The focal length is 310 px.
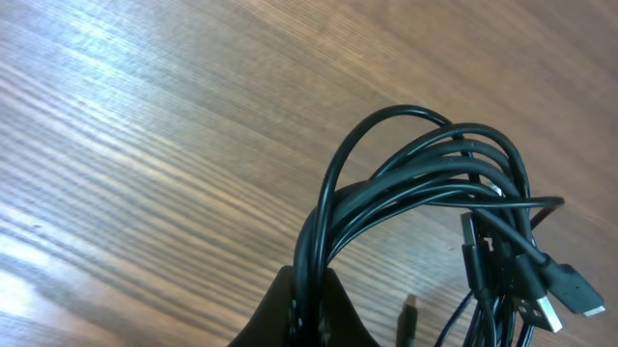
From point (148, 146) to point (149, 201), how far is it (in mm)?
40

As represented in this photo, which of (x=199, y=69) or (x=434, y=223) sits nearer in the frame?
(x=199, y=69)

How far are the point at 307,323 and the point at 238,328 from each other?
192mm

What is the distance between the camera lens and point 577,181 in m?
0.328

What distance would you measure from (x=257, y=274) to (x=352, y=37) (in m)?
0.212

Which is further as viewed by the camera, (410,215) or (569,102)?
(569,102)

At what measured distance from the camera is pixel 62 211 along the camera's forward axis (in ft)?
0.706

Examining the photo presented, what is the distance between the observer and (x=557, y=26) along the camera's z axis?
1.047 feet

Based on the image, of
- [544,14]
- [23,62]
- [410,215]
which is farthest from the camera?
[544,14]

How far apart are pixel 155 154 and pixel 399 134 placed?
199mm

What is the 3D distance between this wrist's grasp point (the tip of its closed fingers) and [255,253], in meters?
0.160

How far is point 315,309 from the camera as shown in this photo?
80 mm

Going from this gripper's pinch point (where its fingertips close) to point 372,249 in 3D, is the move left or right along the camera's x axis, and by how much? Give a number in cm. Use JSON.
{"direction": "right", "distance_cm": 5.5}

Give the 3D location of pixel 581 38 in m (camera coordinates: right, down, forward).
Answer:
(0.287, -0.144, 0.327)

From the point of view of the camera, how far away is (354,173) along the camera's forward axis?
267mm

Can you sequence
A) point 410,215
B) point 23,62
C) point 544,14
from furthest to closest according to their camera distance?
point 544,14 > point 410,215 > point 23,62

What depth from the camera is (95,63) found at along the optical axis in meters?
0.219

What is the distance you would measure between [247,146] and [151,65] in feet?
0.299

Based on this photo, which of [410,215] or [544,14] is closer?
[410,215]

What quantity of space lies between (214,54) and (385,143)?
15.7 centimetres

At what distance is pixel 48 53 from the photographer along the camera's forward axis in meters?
0.212

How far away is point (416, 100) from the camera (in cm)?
28.0

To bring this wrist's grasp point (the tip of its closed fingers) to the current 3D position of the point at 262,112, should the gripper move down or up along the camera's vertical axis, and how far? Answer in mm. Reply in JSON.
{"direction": "up", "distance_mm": 83}

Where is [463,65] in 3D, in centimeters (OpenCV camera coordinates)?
(14.4, -10.3, 29.2)

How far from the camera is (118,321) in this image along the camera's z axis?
22.4 centimetres

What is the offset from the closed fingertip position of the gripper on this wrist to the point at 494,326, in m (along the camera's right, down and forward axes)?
(0.075, 0.027, 0.028)

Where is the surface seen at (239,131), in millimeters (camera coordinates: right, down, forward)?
(-54, -33, 243)
